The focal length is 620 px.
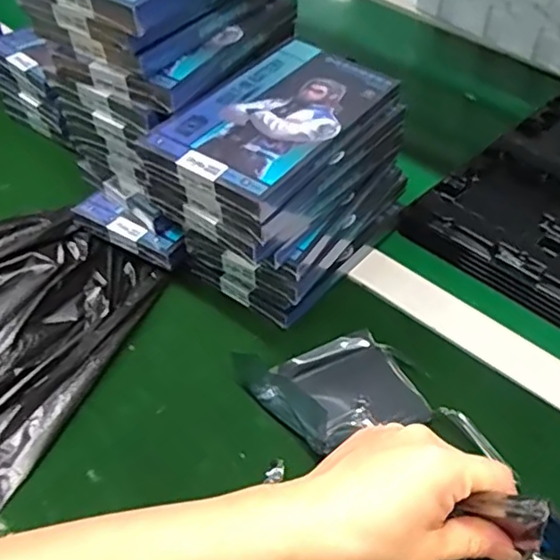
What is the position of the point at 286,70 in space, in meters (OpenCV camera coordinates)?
(0.006, -0.148, 0.466)

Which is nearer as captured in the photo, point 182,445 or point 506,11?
point 182,445

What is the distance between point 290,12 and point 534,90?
460 millimetres

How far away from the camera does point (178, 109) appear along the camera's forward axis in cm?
42.4

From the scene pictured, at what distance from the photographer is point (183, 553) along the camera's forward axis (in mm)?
281

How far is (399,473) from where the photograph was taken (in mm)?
278

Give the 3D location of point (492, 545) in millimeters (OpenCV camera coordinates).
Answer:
(106, 132, 288)

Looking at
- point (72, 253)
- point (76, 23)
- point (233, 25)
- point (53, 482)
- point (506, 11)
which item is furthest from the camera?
point (506, 11)

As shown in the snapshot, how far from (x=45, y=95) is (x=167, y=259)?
0.225 meters

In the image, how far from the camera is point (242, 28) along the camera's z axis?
485mm

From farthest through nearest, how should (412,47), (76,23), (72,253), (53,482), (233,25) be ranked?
(412,47) > (72,253) > (233,25) > (76,23) > (53,482)

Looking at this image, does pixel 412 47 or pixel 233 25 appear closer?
pixel 233 25

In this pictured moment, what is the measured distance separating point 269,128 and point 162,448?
0.709 ft

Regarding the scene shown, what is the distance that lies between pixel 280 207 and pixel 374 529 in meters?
0.198

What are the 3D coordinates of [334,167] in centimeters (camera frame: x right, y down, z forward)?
(3.7, -7.3, 42.0)

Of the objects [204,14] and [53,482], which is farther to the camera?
[204,14]

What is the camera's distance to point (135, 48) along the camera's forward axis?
40.9 cm

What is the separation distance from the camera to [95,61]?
0.437 meters

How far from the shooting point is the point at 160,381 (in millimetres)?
433

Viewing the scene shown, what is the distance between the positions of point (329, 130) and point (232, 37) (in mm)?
114

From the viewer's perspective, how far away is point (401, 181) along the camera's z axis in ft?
1.765

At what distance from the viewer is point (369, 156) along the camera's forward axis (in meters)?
0.452

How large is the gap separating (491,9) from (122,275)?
582 mm
